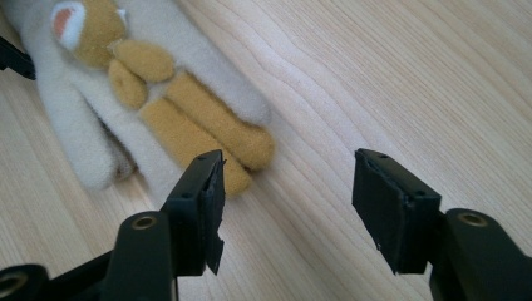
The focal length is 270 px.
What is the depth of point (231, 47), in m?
0.184
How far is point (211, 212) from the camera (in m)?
0.078
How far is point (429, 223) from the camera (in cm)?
6.9
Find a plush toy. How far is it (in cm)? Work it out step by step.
Pixel: (149, 100)
Edge pixels: (43, 99), (262, 99)
Span in the image = 262 - 43 = 219 px
True span ≈ 12.8 cm
Distance = focal length * true span / span in the image = 270 * 12.8 / 219 = 15.8 cm
